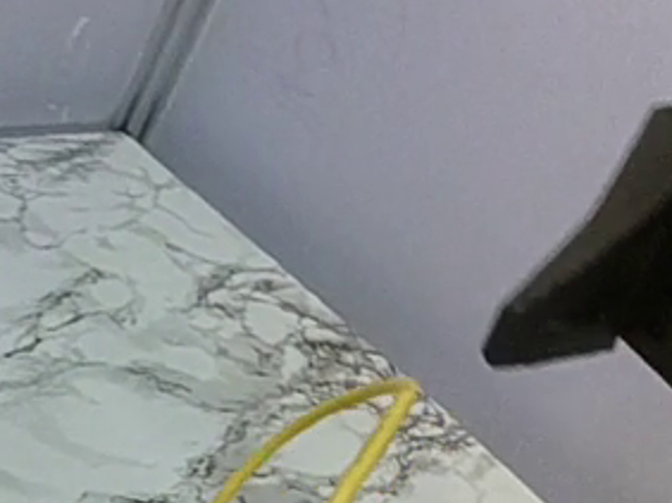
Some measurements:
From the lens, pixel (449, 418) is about 60.4 cm away.
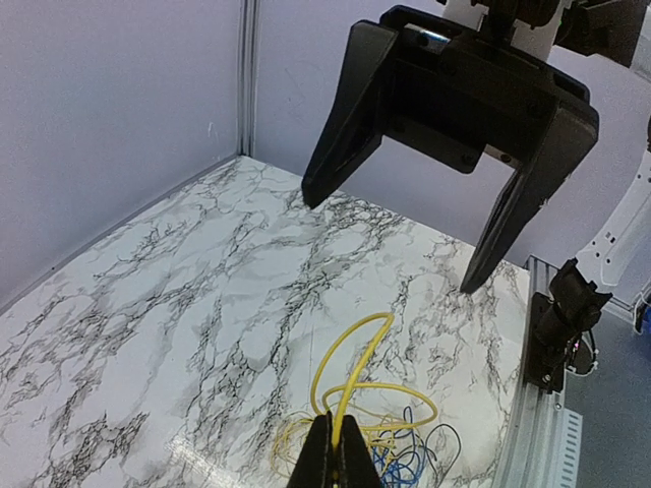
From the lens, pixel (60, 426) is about 28.3 cm away.
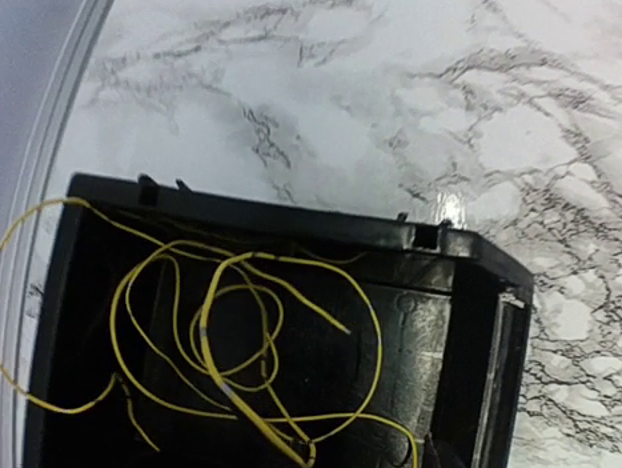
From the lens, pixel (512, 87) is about 22.6 cm away.
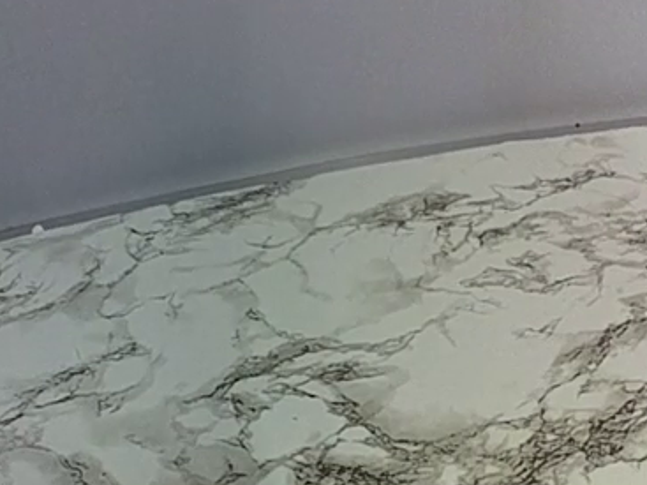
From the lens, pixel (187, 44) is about 46.3 cm away.
